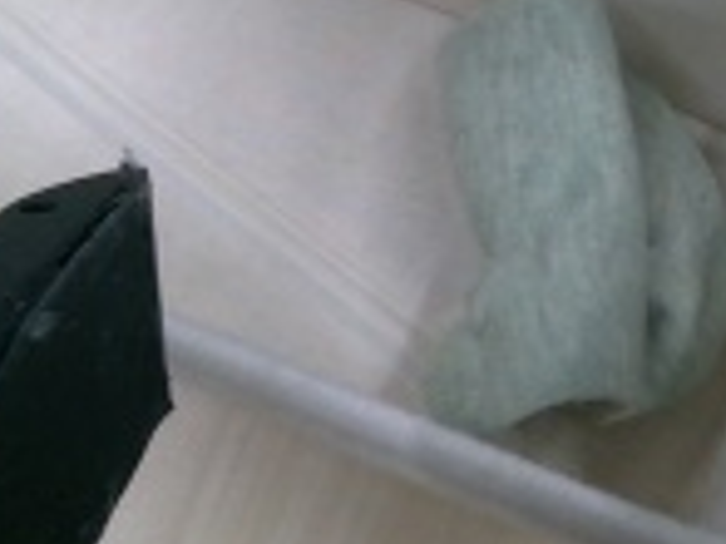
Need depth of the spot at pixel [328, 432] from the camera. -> The spot at pixel [328, 432] lies at roughly 5.9 inches from the camera.
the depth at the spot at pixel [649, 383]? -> Measured from the camera, the spot at pixel [649, 383] is 8.0 inches away.
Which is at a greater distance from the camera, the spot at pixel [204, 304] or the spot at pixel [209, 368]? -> From the camera's viewpoint, the farther of the spot at pixel [204, 304] and the spot at pixel [209, 368] is the spot at pixel [204, 304].
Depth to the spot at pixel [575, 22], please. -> The z-distance from the camera to the spot at pixel [575, 22] is 7.8 inches.
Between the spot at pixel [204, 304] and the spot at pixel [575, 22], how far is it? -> The spot at pixel [575, 22] and the spot at pixel [204, 304] are 4.3 inches apart.
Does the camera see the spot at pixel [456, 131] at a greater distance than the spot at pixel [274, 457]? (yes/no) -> no
